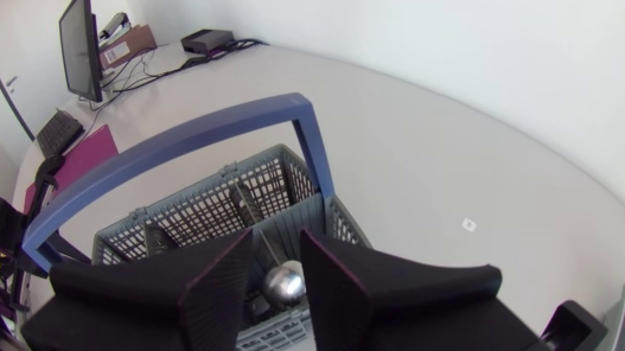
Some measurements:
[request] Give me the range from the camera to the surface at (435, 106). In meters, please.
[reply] Approximately 0.477 meters.
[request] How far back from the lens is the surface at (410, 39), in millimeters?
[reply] The depth is 484 millimeters.
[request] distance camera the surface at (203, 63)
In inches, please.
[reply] Somewhere near 30.6 inches.
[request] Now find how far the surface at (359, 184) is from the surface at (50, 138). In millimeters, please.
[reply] About 995 millimeters.
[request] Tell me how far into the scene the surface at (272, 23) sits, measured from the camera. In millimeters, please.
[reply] I'd estimate 735 millimeters.
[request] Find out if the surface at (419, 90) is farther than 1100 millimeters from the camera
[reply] No.
